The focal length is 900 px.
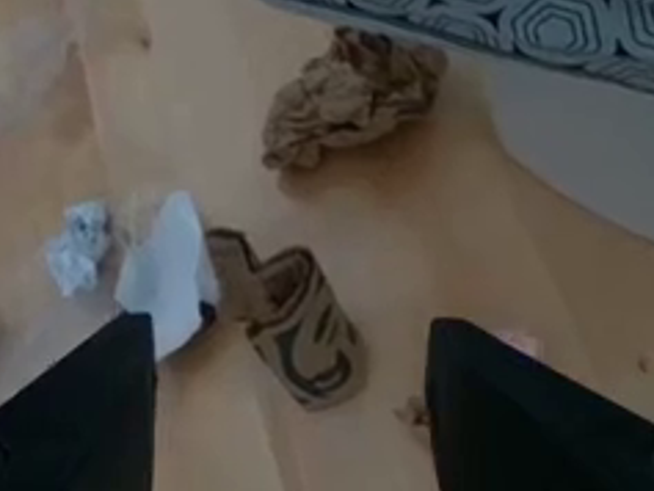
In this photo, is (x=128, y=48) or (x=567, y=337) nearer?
(x=567, y=337)

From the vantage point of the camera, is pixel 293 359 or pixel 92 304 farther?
pixel 92 304

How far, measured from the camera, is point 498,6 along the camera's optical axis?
0.206 meters

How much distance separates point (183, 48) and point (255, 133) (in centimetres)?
7.2

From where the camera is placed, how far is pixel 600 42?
7.99 inches

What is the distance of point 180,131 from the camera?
1.465 ft

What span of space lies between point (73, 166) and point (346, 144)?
5.79 inches

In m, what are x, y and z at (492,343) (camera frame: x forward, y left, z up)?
(0.101, -0.017, -0.010)

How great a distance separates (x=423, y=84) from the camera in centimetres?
39.8

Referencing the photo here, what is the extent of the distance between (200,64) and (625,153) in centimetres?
21.1

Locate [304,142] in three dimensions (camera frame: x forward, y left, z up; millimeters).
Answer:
(408, 11, 47)

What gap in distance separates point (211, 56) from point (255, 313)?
17.9 cm

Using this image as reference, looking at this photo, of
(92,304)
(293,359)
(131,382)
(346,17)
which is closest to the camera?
(131,382)

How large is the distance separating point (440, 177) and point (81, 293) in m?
0.174

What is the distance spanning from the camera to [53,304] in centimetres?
42.1

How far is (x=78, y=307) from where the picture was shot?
41.7 cm

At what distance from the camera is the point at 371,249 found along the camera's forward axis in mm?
399

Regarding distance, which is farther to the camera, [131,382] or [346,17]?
[346,17]

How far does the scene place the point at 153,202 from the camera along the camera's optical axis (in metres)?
0.433

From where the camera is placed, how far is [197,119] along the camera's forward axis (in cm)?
44.7

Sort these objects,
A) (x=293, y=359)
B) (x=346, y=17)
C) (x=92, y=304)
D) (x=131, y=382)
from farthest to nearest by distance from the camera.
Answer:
(x=92, y=304) → (x=293, y=359) → (x=346, y=17) → (x=131, y=382)

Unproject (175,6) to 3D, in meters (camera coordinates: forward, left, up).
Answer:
(0.483, 0.084, 0.131)

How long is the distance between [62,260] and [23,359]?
0.054m
